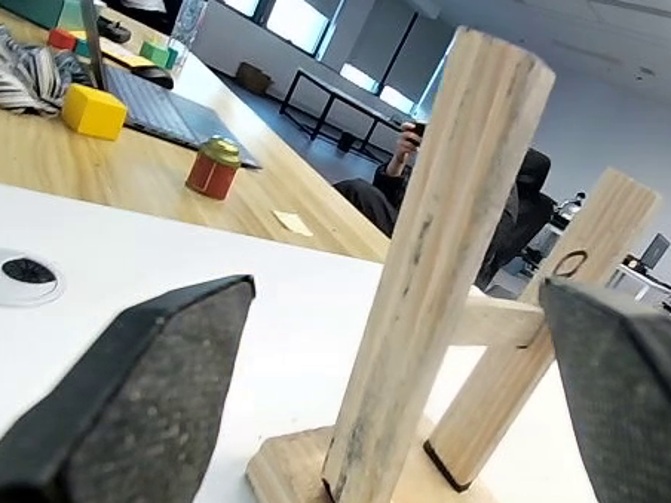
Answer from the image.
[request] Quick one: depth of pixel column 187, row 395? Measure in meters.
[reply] 0.074 metres
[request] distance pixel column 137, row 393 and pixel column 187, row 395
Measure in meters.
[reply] 0.013 metres
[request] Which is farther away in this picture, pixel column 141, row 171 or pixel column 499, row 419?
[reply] pixel column 141, row 171
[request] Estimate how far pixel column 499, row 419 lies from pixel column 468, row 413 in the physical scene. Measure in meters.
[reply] 0.020 metres
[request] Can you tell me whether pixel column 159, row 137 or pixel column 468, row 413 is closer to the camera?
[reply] pixel column 468, row 413
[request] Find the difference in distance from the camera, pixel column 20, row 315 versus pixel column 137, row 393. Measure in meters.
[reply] 0.219 metres
